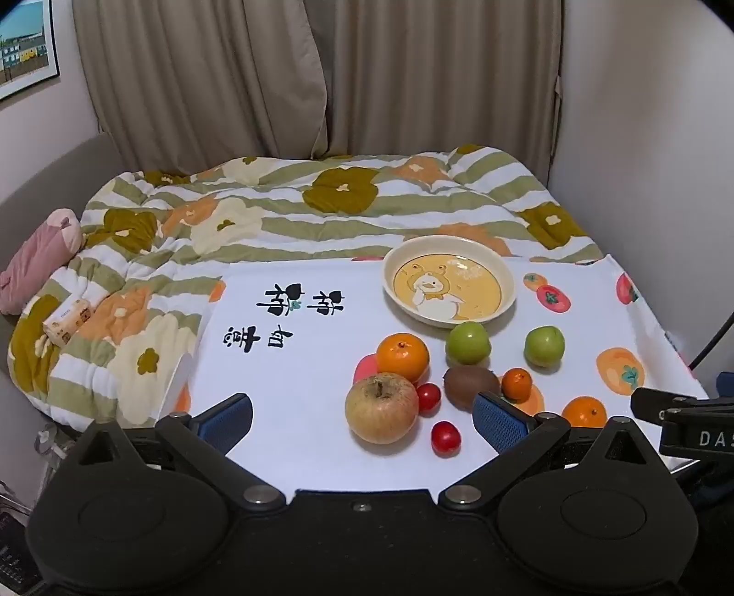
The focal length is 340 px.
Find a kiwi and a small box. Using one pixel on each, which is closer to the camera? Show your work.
Kiwi: pixel (464, 381), depth ≈ 35.3 cm
Small box: pixel (75, 311), depth ≈ 68.5 cm
Depths: 35.3 < 68.5
Closer: kiwi
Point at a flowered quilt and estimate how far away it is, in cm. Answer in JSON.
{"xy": [164, 236], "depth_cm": 100.1}
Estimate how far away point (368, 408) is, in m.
0.309
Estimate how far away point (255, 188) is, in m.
1.151
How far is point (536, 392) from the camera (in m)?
0.368
